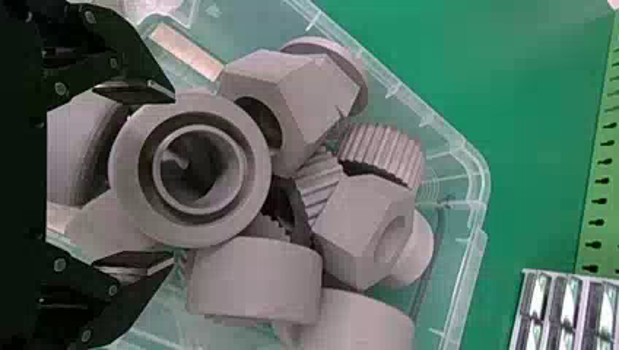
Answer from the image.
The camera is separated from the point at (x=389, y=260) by 279 mm.
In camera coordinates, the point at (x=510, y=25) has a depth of 650 mm.
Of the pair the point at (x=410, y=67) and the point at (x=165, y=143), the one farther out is the point at (x=410, y=67).
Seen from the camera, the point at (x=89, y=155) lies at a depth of 232 mm.
